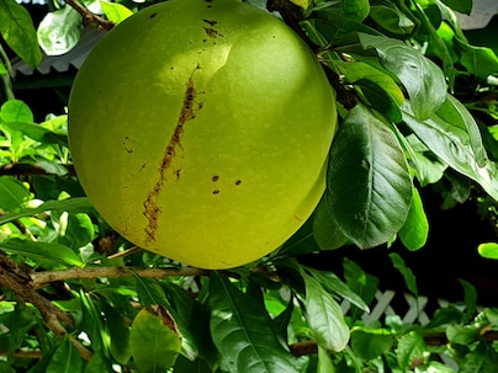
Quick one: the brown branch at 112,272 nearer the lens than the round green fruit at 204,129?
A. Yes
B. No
B. No
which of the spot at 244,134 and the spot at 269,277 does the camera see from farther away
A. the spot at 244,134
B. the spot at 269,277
B. the spot at 269,277
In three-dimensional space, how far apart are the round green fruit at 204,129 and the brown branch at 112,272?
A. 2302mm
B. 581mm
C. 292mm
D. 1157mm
C. 292mm
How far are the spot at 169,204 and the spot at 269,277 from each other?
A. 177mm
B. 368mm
B. 368mm
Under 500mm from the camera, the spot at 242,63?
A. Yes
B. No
B. No
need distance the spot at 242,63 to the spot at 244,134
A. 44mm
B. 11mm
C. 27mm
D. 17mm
A. 44mm
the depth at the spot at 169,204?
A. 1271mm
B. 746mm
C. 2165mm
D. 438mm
B. 746mm
